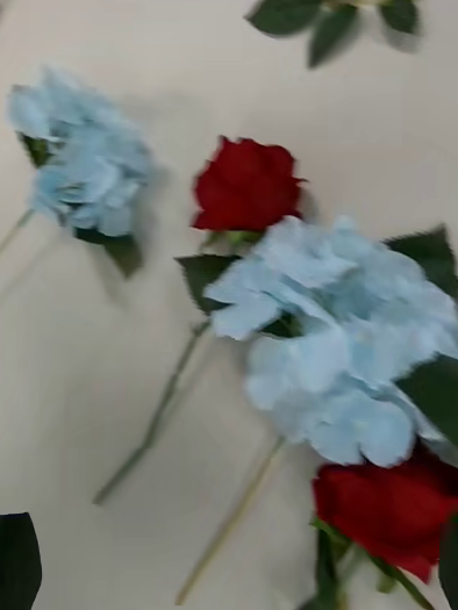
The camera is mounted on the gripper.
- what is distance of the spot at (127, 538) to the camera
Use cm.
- Estimated at 35.5 centimetres.
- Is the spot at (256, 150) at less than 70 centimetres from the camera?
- Yep
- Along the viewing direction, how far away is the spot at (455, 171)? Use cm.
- Its depth is about 31.2 centimetres.
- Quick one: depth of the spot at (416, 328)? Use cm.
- It's roughly 23.0 centimetres from the lens.
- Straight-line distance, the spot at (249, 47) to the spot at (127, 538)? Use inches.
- Around 16.9 inches.
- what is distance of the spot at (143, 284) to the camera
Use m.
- That's 0.400 metres.
